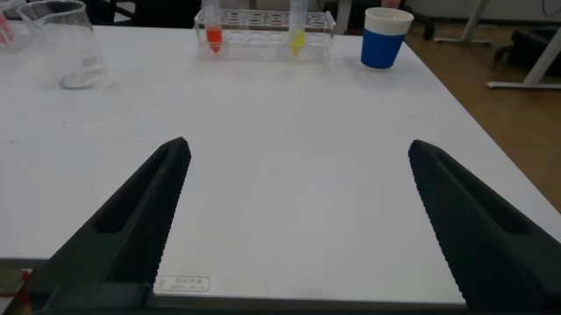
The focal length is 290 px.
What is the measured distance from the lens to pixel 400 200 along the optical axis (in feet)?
0.96

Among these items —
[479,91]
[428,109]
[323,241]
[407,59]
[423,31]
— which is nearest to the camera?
[323,241]

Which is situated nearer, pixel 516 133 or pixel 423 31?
pixel 516 133

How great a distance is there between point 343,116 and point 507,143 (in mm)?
1665

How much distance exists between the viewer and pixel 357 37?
2.081ft

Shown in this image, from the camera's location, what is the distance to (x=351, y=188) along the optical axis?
0.30 metres

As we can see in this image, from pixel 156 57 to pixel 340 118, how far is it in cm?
36.2

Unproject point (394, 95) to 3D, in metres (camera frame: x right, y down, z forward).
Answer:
(0.183, -0.102, 0.447)

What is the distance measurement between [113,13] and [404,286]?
166.5 centimetres

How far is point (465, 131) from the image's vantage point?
38.4 centimetres

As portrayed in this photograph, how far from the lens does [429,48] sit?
8.346 ft

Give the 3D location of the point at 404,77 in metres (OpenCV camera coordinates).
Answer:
(0.221, -0.146, 0.496)

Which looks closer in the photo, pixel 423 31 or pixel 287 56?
pixel 287 56

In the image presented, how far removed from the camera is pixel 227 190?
0.29 metres

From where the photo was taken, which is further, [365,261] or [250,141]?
[250,141]

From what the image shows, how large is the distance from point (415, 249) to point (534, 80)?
2475 mm

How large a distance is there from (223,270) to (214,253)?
18 mm

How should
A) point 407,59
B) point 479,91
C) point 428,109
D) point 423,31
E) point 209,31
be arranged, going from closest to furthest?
1. point 428,109
2. point 209,31
3. point 407,59
4. point 479,91
5. point 423,31

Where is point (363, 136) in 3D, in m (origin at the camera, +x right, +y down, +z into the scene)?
(0.110, -0.030, 0.368)

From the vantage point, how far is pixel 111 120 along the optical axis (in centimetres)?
37.3

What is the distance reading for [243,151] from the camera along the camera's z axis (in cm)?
33.8

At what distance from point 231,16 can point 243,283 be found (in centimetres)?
47.0

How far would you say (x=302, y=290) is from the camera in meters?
0.22
